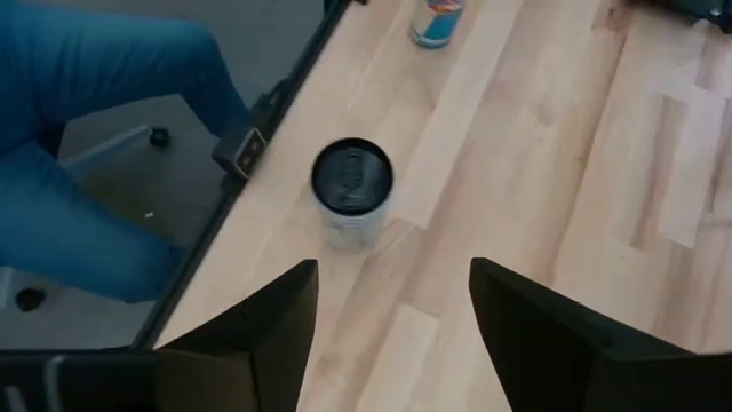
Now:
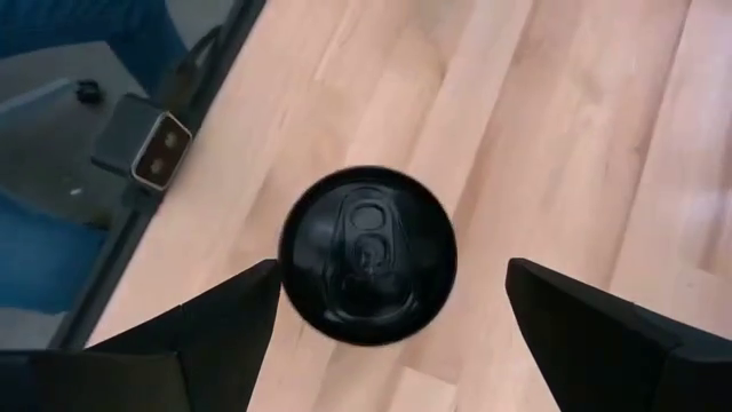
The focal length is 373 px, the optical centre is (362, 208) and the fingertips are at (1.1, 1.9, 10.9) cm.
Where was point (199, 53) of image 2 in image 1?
[273, 95]
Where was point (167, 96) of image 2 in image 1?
[255, 120]
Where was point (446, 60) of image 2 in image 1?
[435, 97]
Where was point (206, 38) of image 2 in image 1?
[277, 86]
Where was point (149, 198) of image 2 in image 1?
[236, 184]
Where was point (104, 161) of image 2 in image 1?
[219, 156]
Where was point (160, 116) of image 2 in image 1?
[251, 130]
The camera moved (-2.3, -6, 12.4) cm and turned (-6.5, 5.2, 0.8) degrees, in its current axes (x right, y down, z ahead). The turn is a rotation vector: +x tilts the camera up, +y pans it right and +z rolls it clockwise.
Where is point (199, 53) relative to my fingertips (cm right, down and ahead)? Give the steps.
Match in image 1: (273, 95)
Lens distortion: small
With the camera's turn undone = (273, 95) rotated by (6.5, -5.2, -0.8) degrees = (230, 45)
Disparity in x = 230 − 199 = 31 px
Pixels from centre = 230 − 362 = -132 px
Depth = (focal length × move right − pixels from centre × move ahead) ÷ disparity = (373 × (-2.3) − (-132) × 12.4) ÷ 31 = (-857.9 − (-1636.8)) ÷ 31 = 778.9 ÷ 31 = 25.1 cm
Right of the camera ≈ -11.1 cm
Down from the camera ≈ -10.6 cm
Offset = (right, down, depth) − fingertips = (-11.1, -10.6, 25.1) − (1.1, 1.9, 10.9) = (-12.2, -12.5, 14.2) cm
Between the fingers? no
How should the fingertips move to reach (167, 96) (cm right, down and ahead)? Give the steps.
Match in image 1: (255, 120)
Lens distortion: small
With the camera's turn undone = (255, 120) rotated by (6.5, -5.2, -0.8) degrees = (211, 72)
Disparity in x = 211 − 167 = 44 px
Pixels from centre = 211 − 362 = -151 px
Depth = (focal length × move right − pixels from centre × move ahead) ÷ disparity = (373 × (-2.3) − (-151) × 12.4) ÷ 44 = (-857.9 − (-1872.4)) ÷ 44 = 1014.5 ÷ 44 = 23.1 cm
Right of the camera ≈ -12.3 cm
Down from the camera ≈ -6.9 cm
Offset = (right, down, depth) − fingertips = (-12.3, -6.9, 23.1) − (1.1, 1.9, 10.9) = (-13.4, -8.8, 12.2) cm
Between the fingers? no
